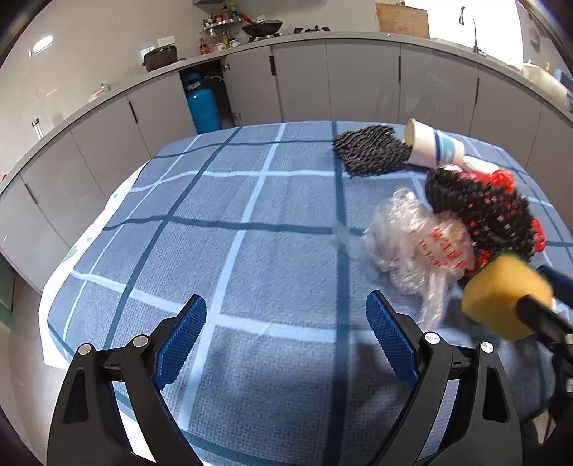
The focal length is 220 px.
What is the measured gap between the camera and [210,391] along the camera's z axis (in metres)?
0.127

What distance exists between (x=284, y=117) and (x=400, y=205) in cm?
156.0

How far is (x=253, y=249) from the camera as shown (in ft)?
0.712

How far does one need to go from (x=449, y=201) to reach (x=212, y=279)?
0.211 metres

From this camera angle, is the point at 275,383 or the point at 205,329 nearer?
the point at 275,383

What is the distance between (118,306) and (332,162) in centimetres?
33.7

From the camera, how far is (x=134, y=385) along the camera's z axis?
0.044 meters

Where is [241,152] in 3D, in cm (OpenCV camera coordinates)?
(-7.5, -14.7, 37.0)

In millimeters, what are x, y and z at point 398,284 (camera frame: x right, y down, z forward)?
(86, 37, 148)

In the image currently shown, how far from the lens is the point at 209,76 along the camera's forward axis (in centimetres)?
143.7

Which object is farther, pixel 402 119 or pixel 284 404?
pixel 402 119

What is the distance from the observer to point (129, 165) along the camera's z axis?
1.088m

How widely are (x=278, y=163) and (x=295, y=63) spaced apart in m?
1.251

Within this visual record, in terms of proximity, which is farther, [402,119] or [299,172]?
[402,119]

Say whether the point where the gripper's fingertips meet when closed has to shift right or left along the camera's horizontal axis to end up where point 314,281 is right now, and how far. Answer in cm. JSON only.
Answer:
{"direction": "right", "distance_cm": 2.6}

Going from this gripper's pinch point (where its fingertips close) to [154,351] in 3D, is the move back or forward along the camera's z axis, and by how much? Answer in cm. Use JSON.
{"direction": "back", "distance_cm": 6.7}

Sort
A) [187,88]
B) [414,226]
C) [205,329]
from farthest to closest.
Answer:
[187,88], [205,329], [414,226]

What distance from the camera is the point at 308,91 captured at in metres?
1.215

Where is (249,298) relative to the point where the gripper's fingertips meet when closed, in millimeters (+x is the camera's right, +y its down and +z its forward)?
(-29, 19, 50)

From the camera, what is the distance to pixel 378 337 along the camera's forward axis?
9.4 cm

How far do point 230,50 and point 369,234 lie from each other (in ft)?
5.931

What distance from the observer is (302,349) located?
145 millimetres

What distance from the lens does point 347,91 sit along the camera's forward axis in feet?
3.520

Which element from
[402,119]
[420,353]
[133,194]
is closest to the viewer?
[420,353]

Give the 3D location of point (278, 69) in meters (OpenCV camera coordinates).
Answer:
(-0.041, -1.117, 1.191)

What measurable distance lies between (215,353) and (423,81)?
4.361 feet

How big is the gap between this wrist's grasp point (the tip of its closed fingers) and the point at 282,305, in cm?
4.7
